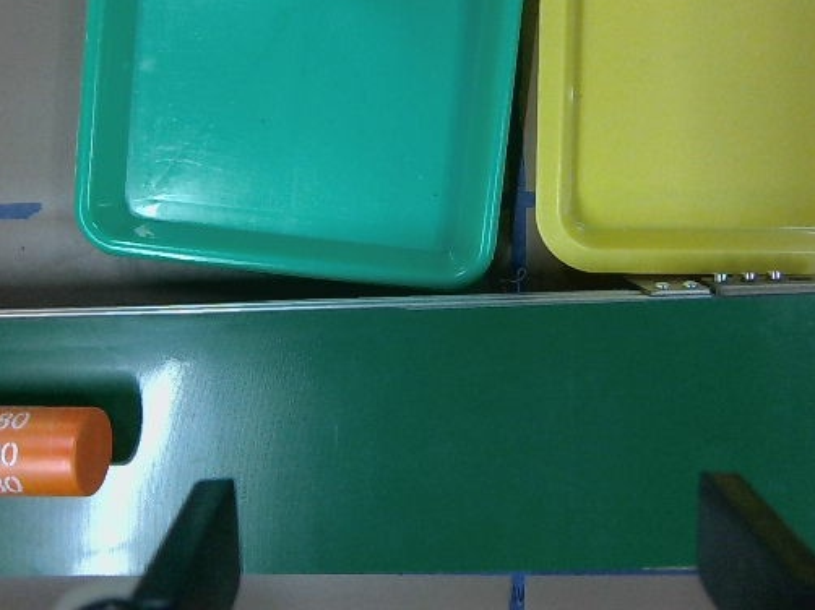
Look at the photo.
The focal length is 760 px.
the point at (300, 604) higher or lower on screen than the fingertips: lower
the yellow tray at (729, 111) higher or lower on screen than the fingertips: higher
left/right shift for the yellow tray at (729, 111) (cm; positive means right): 18.1
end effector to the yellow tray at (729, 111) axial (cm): 30.5
